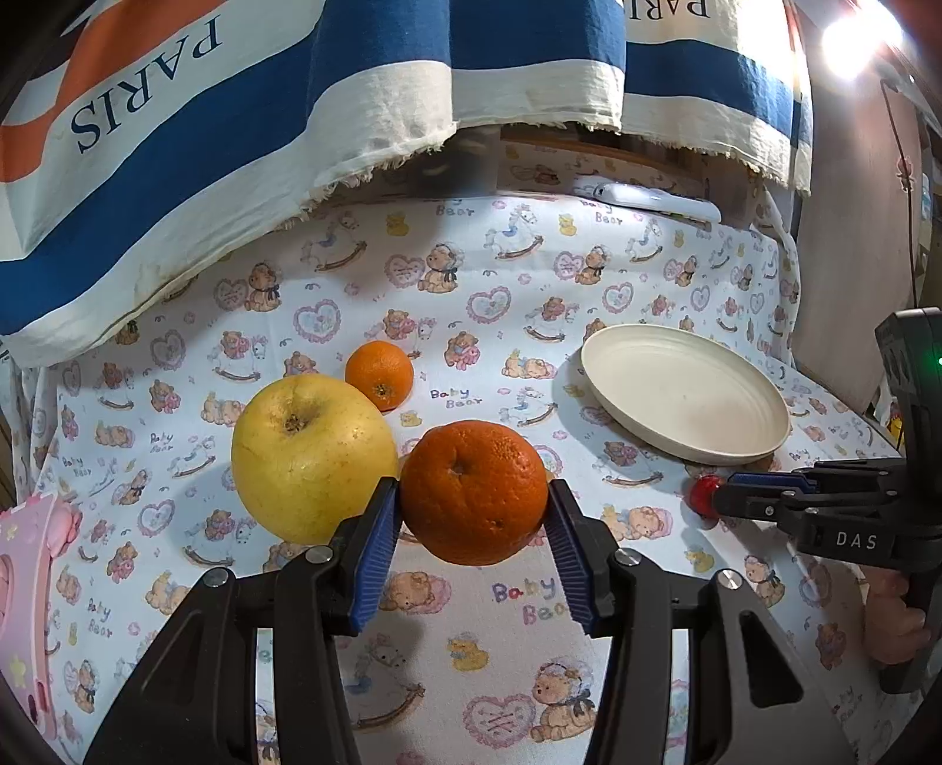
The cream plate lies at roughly 277 mm from the camera.
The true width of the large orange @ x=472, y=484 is 46 mm.
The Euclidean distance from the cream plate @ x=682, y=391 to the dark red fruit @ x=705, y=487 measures 124 mm.
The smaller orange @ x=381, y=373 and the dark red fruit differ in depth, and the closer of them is the dark red fruit.
